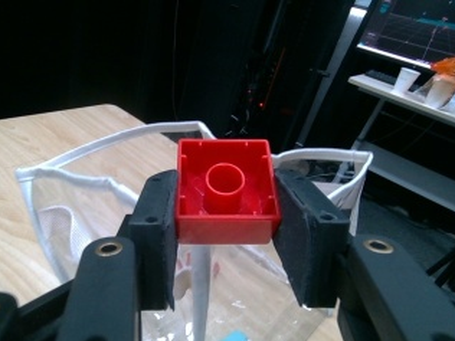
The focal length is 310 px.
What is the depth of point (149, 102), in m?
1.747
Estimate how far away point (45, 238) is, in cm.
25.2
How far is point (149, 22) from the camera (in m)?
1.466
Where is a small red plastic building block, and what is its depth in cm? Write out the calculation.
Location: (226, 203)
Opposite edges: (228, 140), (228, 243)
Apparent size = 243 − 140 = 103 px
Real size ≈ 3.4 cm
Depth = focal length × real size / apparent size = 310 × 3.4 / 103 = 10.2 cm
